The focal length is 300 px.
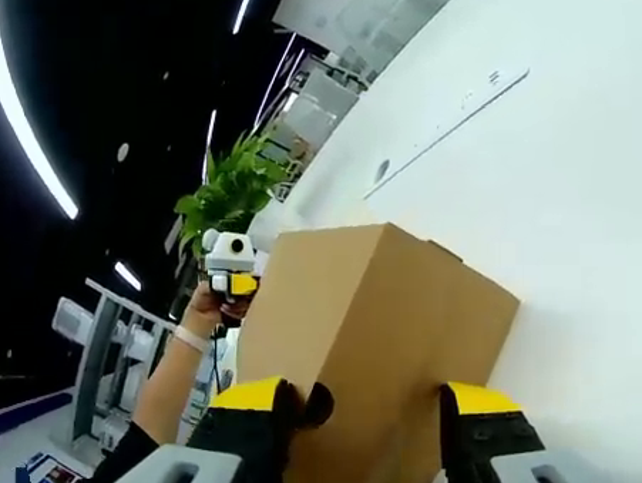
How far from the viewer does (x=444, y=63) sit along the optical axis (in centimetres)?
46.9

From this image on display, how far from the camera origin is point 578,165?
15.1 centimetres

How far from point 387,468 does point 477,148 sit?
0.30 meters

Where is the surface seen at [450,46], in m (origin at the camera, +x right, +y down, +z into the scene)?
(0.253, -0.405, 0.478)

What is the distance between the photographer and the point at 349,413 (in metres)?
0.10

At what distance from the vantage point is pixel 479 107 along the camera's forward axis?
306mm

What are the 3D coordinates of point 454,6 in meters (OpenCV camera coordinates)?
(0.348, -0.661, 0.579)

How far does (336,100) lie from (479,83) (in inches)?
60.27

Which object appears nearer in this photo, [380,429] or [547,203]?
[380,429]

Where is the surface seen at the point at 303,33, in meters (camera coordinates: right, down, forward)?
(-0.404, -3.771, 4.498)

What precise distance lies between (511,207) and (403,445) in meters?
0.19

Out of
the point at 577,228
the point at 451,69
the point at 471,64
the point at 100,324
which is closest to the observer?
the point at 577,228

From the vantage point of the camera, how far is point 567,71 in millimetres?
176

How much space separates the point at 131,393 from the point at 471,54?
454.1cm

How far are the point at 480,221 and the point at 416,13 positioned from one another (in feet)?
3.00

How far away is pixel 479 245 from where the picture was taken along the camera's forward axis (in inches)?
8.93

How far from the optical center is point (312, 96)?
5.711 ft

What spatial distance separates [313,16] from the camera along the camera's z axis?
424.0cm

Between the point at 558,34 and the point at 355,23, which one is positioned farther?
the point at 355,23

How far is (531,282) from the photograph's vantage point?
0.531ft

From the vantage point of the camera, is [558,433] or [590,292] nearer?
[558,433]

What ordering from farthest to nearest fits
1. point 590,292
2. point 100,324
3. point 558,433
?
point 100,324 > point 590,292 > point 558,433

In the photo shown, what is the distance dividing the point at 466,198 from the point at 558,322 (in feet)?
0.54
